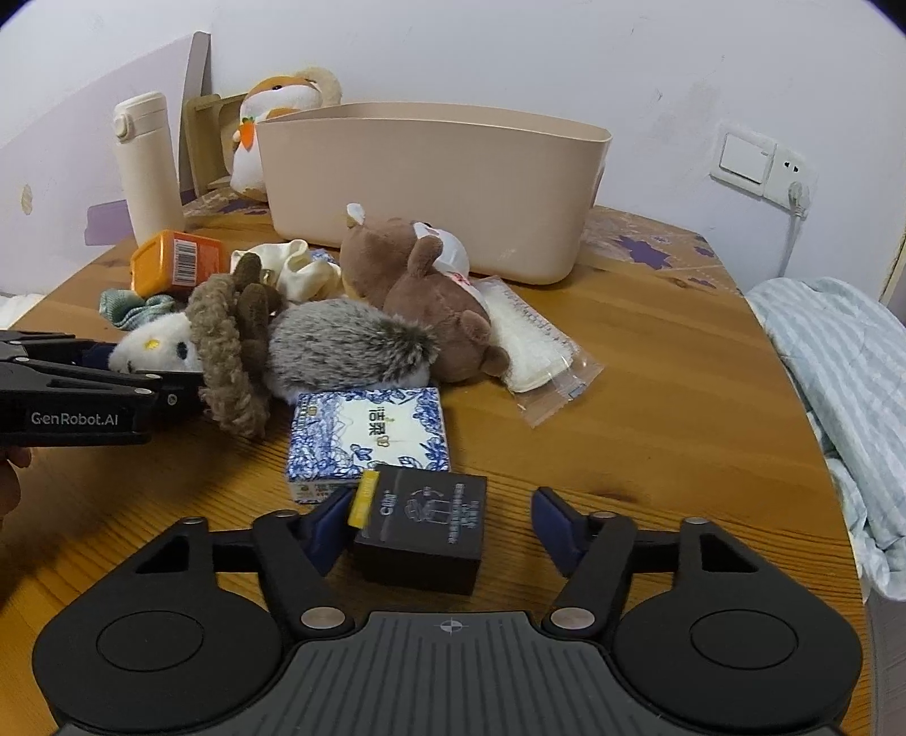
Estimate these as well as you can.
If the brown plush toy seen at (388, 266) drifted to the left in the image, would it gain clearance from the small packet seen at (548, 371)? Yes.
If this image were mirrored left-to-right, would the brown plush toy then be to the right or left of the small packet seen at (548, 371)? Right.
